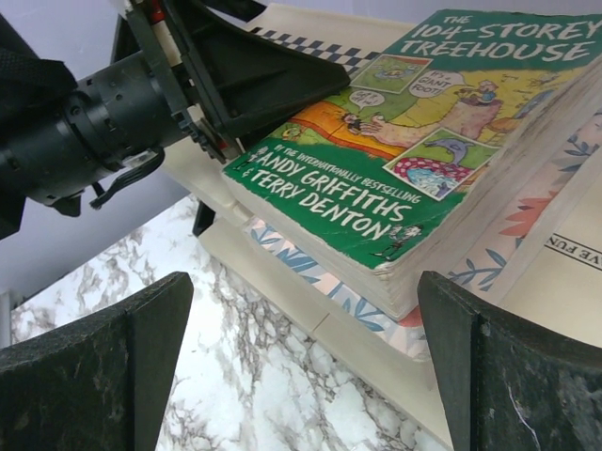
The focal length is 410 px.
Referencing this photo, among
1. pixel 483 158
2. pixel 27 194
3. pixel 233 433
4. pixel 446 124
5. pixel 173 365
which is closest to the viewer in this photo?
pixel 173 365

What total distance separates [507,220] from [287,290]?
0.32 meters

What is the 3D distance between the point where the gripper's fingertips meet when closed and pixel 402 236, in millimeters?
43

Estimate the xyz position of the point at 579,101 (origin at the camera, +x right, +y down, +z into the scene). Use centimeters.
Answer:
(13.5, -6.0, 18.9)

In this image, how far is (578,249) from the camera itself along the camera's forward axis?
190 millimetres

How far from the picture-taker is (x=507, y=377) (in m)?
0.08

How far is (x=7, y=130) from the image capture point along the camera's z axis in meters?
0.24

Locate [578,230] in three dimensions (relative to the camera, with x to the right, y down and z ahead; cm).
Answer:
(13.9, 0.3, 19.6)

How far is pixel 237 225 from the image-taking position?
28.3cm

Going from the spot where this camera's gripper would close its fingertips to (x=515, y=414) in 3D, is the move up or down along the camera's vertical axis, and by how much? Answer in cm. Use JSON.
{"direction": "down", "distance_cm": 1.7}

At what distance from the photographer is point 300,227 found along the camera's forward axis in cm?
18.5

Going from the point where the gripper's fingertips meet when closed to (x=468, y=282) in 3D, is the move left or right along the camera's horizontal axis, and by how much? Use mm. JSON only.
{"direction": "right", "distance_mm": 71}

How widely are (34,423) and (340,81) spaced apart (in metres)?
0.23

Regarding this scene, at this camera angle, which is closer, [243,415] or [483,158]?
[483,158]

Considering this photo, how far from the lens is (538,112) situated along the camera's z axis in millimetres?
167

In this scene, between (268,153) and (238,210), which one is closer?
(268,153)

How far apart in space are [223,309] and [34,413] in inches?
18.44

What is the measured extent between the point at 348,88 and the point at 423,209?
11.7cm

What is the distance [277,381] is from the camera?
0.44 m

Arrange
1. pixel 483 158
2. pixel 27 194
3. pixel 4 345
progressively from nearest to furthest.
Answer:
pixel 483 158
pixel 27 194
pixel 4 345

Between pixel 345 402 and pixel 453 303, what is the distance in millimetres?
335

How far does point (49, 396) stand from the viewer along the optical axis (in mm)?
71

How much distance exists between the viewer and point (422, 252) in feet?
0.51

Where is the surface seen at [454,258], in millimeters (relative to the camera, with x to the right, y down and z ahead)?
(66, 14, 172)

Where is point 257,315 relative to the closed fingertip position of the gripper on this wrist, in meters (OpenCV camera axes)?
(-0.054, 0.091, 0.355)

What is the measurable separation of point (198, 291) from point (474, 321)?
1.647 feet

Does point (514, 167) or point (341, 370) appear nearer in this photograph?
point (514, 167)
